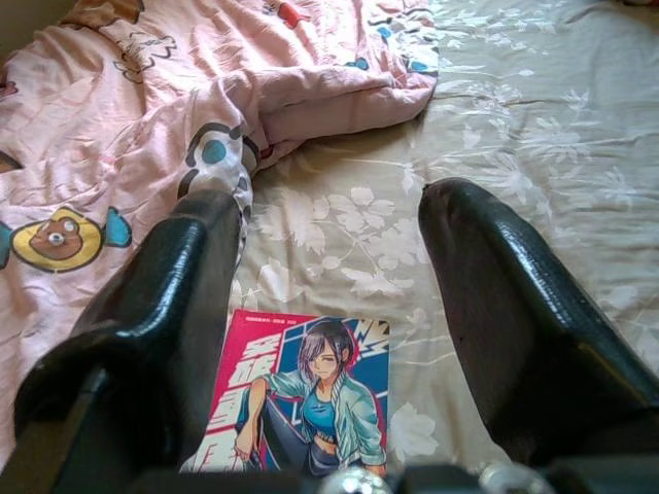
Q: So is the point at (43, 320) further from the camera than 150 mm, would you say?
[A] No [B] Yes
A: B
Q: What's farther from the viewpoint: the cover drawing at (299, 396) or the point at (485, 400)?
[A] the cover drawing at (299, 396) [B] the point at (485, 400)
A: A
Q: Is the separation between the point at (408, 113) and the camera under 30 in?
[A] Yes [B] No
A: A
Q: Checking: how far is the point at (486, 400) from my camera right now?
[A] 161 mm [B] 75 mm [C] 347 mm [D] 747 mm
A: B
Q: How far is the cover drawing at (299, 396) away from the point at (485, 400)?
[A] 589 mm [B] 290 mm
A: B
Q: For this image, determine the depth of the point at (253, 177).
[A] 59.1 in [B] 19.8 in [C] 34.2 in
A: B
